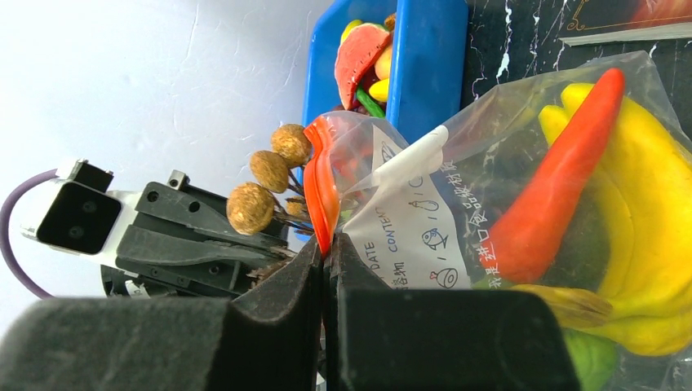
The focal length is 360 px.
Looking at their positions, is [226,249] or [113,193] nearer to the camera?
[226,249]

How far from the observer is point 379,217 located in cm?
16.5

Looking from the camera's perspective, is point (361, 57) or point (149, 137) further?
point (149, 137)

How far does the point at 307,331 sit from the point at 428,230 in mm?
99

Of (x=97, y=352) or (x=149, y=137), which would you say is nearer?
(x=97, y=352)

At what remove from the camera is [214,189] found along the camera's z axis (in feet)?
2.29

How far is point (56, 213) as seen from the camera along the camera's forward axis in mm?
219

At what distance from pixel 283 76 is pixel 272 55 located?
0.149ft

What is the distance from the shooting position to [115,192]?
0.827ft

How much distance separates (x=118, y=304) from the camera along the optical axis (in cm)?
3.3

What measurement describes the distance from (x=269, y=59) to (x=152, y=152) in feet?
0.94

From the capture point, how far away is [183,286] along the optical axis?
0.792 feet

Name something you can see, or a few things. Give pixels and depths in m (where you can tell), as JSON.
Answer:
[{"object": "yellow banana", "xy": [645, 220], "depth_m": 0.241}, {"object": "red-orange pepper", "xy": [563, 187]}, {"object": "pale slider", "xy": [407, 159], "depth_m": 0.183}]

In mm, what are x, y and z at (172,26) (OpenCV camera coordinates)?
(-310, -309, 625)

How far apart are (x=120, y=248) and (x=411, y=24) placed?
35.6 centimetres

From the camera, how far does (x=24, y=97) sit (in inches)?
21.86

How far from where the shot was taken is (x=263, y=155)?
172 millimetres

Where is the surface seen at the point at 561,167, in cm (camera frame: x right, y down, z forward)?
(15.2, -2.2, 24.8)
